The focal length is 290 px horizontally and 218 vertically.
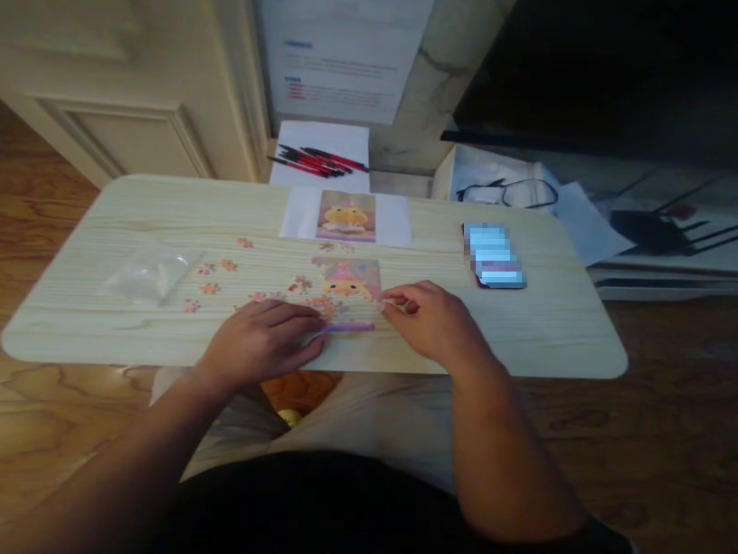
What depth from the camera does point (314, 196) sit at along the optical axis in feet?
1.820

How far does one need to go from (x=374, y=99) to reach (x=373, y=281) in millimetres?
607

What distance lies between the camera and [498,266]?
0.451 m

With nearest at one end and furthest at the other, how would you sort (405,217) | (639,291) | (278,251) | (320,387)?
(278,251) → (405,217) → (320,387) → (639,291)

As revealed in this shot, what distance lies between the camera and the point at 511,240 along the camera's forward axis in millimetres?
509

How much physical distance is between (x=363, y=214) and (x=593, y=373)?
0.448 metres

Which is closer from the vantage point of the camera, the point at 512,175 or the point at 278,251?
the point at 278,251

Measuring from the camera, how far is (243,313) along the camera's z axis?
0.981 ft

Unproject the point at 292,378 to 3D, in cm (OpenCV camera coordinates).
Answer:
(-26.6, 46.4, 95.7)

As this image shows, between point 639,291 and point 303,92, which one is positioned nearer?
point 303,92

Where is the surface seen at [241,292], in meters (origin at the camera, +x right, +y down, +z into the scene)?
(-0.171, 0.028, 0.370)

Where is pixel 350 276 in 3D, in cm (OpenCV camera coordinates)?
(-2.8, 0.0, 41.7)

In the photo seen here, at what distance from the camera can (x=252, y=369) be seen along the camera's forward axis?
267mm

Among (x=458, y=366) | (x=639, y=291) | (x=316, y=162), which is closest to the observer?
(x=458, y=366)

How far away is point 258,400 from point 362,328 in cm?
27.0

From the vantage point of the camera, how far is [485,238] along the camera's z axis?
49.7 centimetres

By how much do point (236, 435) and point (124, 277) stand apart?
13.14 inches

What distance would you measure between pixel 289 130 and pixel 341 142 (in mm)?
125

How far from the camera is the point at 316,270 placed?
0.411m

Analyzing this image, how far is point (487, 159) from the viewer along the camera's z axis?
2.757ft

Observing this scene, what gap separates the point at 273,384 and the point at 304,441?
2.140 ft

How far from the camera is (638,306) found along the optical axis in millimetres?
1404
